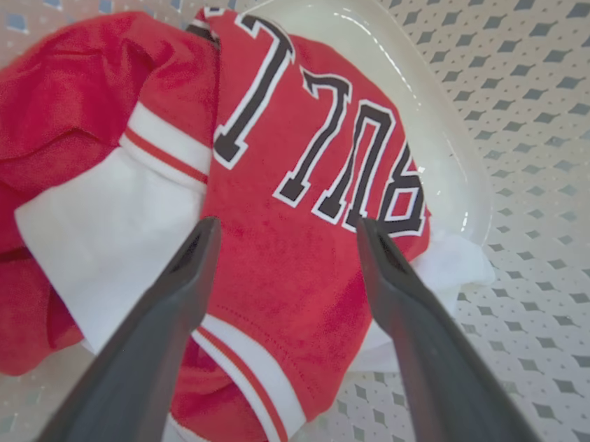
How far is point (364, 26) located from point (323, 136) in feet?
0.249

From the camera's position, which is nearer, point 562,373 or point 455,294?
point 562,373

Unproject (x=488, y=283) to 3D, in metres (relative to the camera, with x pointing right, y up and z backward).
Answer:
(0.091, -0.030, -0.167)

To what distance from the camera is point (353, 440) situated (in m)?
0.152

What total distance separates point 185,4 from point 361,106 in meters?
0.082

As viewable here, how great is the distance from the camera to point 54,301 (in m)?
0.136

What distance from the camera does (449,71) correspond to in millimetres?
157

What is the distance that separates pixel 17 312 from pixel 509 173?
21.9 centimetres

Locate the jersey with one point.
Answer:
(284, 248)

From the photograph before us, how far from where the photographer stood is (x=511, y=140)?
0.515ft

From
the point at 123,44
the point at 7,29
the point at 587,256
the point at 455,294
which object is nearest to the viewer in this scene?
the point at 7,29

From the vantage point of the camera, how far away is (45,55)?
102 millimetres

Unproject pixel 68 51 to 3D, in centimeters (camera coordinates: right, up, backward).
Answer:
(-7.5, 5.6, -10.5)

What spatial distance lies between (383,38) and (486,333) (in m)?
0.144

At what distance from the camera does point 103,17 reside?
10.7 cm

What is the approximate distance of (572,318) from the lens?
0.435ft

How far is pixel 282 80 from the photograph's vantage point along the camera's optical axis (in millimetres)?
122

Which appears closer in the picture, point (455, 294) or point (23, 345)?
point (23, 345)
